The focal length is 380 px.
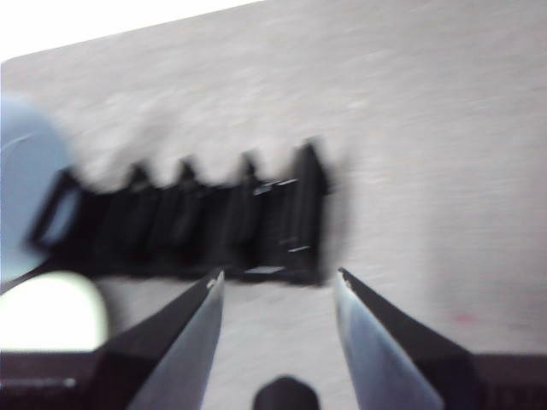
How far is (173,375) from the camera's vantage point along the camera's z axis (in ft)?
0.273

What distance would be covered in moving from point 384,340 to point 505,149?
35.4cm

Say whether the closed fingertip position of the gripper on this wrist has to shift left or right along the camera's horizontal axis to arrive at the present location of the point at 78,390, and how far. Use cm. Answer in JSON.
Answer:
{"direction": "left", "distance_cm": 2.8}

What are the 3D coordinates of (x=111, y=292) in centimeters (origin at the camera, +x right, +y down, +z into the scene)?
(-18.8, 9.9, 43.1)

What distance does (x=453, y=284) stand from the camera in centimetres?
32.2

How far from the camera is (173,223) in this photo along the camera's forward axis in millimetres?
371

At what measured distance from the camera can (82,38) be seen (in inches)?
31.81

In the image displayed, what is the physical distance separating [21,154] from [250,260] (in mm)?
253

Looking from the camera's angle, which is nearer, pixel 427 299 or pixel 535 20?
pixel 427 299

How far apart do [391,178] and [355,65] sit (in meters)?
0.190

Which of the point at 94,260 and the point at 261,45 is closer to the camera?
the point at 94,260

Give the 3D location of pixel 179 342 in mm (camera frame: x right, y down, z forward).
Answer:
(-22, 31, 85)

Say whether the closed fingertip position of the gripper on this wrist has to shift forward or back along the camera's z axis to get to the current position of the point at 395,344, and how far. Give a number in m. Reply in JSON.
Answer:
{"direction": "back", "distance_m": 0.041}

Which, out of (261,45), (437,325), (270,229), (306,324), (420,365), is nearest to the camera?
(420,365)

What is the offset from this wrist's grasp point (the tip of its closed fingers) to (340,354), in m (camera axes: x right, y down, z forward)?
(0.049, 0.096, 0.198)

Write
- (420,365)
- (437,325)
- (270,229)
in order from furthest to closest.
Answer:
(270,229) > (437,325) > (420,365)

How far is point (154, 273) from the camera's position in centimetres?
40.8

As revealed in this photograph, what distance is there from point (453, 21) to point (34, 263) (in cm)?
58.3

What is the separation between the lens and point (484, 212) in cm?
34.6

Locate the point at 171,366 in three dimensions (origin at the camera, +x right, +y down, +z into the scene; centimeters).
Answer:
(-2.3, 3.5, 8.2)

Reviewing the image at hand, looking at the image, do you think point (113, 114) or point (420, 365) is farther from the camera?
point (113, 114)

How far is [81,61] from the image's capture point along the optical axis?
2.469 feet

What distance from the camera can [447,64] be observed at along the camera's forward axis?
1.494 feet

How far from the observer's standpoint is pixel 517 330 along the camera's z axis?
0.290 meters

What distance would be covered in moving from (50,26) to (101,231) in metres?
0.578

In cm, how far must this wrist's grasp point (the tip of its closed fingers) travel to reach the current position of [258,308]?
25.4

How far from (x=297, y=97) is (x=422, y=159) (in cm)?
19.2
